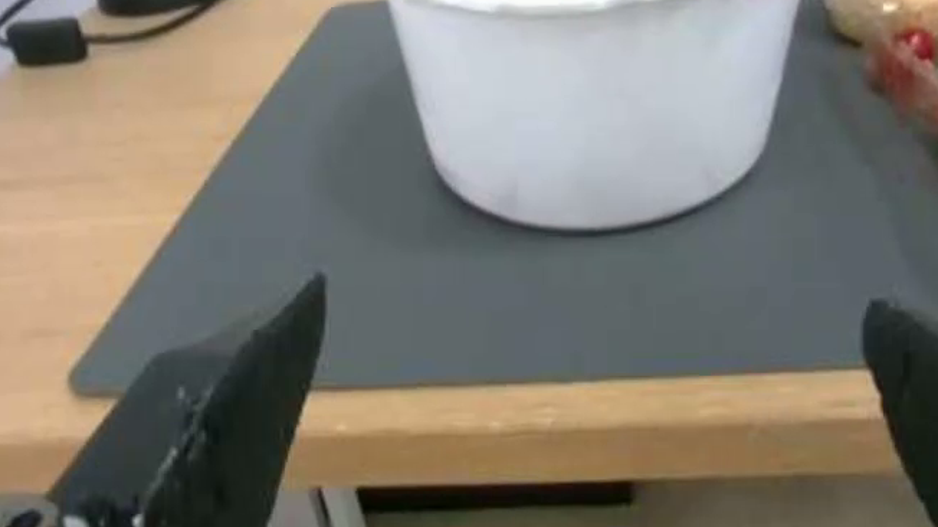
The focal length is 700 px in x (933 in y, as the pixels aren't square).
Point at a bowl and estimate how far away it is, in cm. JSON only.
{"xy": [596, 43], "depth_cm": 27.3}
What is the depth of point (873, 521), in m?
1.168
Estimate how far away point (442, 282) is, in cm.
31.6
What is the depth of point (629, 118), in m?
0.295
